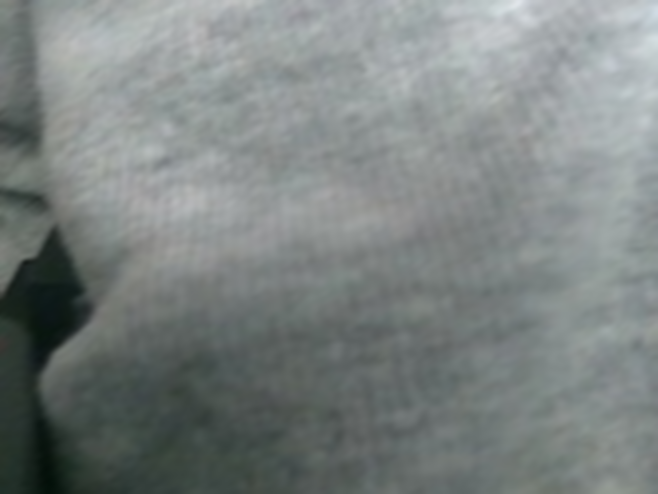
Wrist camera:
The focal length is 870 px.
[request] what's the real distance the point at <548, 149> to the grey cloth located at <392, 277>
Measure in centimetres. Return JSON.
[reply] {"result_cm": 1.6}
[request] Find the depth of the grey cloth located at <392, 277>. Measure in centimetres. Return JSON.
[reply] {"result_cm": 6.4}
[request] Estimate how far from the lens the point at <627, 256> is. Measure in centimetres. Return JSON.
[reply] {"result_cm": 7.1}
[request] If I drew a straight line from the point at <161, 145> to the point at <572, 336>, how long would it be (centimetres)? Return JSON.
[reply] {"result_cm": 3.6}
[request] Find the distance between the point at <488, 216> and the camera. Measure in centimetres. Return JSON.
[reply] {"result_cm": 6.5}
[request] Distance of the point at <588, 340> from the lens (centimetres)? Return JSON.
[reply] {"result_cm": 6.9}
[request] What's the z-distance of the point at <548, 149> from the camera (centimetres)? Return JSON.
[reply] {"result_cm": 6.7}
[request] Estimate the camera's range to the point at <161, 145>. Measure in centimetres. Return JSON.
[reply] {"result_cm": 7.0}
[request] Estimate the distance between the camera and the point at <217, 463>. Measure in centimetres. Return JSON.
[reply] {"result_cm": 6.6}
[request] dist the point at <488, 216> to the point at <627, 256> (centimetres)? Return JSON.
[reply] {"result_cm": 1.4}
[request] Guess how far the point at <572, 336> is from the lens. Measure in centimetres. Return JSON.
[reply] {"result_cm": 6.8}
